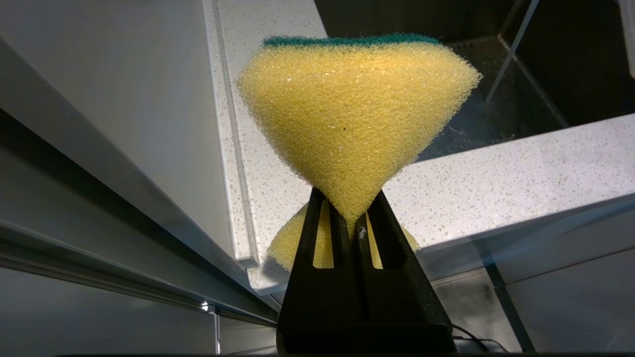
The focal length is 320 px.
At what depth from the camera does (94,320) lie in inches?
6.56

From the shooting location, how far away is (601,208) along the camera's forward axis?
37.4cm

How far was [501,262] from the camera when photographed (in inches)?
40.58

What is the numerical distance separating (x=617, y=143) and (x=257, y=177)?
446 millimetres

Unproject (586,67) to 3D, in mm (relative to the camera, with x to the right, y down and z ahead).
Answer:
(518, -220, 613)

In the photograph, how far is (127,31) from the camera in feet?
0.519

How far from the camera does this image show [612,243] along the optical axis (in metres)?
0.660

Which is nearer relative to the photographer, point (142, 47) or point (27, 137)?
point (27, 137)

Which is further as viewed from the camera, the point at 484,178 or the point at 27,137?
the point at 484,178

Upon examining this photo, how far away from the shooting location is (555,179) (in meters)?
0.374

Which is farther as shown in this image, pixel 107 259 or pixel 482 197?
pixel 482 197

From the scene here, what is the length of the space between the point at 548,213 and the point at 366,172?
1.201ft

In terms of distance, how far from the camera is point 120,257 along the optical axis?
0.598ft

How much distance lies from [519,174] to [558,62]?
454 millimetres

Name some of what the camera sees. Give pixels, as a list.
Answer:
- yellow sponge (354, 113)

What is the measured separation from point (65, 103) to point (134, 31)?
0.091 meters

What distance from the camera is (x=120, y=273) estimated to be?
191 millimetres

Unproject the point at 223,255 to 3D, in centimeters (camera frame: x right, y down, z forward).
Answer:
(-7.7, 6.0, 26.6)
